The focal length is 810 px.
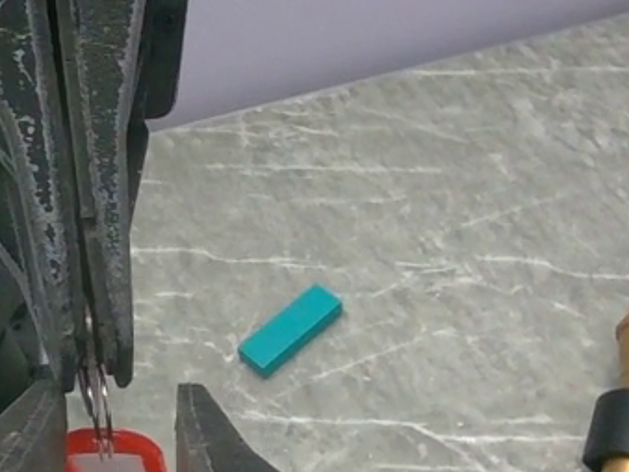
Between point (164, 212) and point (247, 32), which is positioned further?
point (247, 32)

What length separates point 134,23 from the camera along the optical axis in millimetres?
137

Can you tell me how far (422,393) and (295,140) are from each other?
0.874ft

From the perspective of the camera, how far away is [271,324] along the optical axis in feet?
1.805

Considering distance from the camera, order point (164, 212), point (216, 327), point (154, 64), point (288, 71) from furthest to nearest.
point (288, 71)
point (164, 212)
point (216, 327)
point (154, 64)

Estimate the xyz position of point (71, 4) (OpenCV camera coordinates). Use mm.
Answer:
(-41, -39, 132)

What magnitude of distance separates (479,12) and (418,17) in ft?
0.192

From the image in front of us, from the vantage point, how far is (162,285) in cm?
59.7

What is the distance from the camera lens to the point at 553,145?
676 millimetres

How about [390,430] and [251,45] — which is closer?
[390,430]

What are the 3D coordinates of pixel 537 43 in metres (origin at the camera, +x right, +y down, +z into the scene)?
(0.187, -0.166, 0.769)

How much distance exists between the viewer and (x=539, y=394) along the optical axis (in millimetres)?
520

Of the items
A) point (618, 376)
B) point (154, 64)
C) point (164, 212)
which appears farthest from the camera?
point (164, 212)

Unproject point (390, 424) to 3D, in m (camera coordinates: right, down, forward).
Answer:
(0.045, 0.116, 0.508)

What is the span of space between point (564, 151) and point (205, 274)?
291 millimetres

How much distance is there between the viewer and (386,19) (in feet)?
2.512

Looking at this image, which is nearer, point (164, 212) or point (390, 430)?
point (390, 430)

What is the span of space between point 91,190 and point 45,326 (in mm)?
25

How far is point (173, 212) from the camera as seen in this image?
65.0 cm

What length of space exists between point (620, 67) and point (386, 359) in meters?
0.353

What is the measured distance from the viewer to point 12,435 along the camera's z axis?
104mm

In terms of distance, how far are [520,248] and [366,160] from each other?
14.3 cm

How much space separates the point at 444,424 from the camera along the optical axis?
1.665ft
